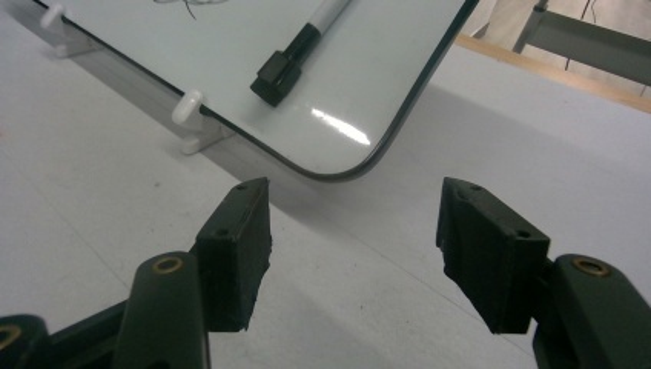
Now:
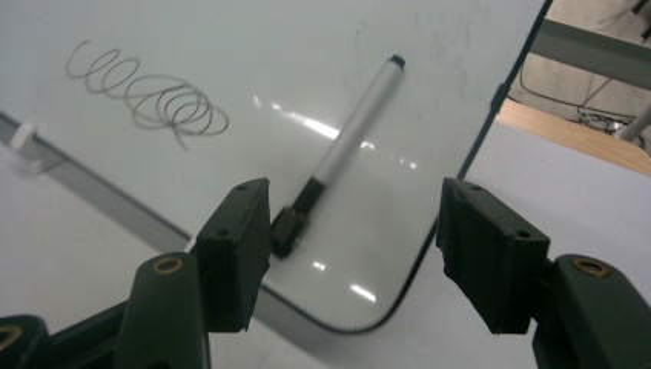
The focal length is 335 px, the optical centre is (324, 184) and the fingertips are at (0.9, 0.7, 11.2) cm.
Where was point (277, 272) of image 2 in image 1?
[265, 125]
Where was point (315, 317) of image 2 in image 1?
[296, 165]
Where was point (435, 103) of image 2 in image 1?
out of view
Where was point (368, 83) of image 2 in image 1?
out of view
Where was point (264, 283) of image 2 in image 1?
[251, 134]
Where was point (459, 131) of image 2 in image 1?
out of view
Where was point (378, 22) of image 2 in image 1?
out of view
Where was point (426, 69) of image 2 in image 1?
out of view
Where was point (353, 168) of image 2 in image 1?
[346, 27]
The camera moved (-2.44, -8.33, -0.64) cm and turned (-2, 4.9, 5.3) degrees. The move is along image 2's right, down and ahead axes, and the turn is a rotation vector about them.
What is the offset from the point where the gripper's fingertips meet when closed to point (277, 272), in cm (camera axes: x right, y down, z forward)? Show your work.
Same point in image 1: (265, 125)
Lens distortion: small
Without the rotation = (265, 125) rotated by (2, -4.9, -5.3) degrees = (229, 119)
Disparity in y = 119 - 272 = -153 px
Pixels from centre = 119 - 184 = -65 px
Depth = (focal length × move down - pixels from centre × move ahead) / disparity = (335 × (-8.33) - (-65) × (-0.64)) / (-153) = (-2790.55 - 41.6) / (-153) = -2832.15 / (-153) = 18.5 cm
Right of the camera = (x - centre x) × depth / focal length = (277 - 324) × 18.5 / 335 = -2.6 cm
Down from the camera = (y - centre y) × depth / focal length = (272 - 184) × 18.5 / 335 = 4.9 cm
From the fingertips = (right, down, depth) - fingertips = (-2.6, 4.9, 18.5) - (0.9, 0.7, 11.2) = (-3.5, 4.2, 7.3) cm
Between the fingers? no
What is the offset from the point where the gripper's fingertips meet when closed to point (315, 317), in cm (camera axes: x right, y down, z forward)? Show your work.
Same point in image 1: (296, 165)
Lens distortion: small
Without the rotation = (296, 165) rotated by (2, -4.9, -5.3) degrees = (265, 157)
Disparity in y = 157 - 317 = -160 px
Pixels from centre = 157 - 184 = -27 px
Depth = (focal length × move down - pixels from centre × move ahead) / disparity = (335 × (-8.33) - (-27) × (-0.64)) / (-160) = (-2790.55 - 17.28) / (-160) = -2807.83 / (-160) = 17.5 cm
Right of the camera = (x - centre x) × depth / focal length = (315 - 324) × 17.5 / 335 = -0.5 cm
Down from the camera = (y - centre y) × depth / focal length = (317 - 184) × 17.5 / 335 = 6.9 cm
From the fingertips = (right, down, depth) - fingertips = (-0.5, 6.9, 17.5) - (0.9, 0.7, 11.2) = (-1.4, 6.2, 6.3) cm
Between the fingers? no
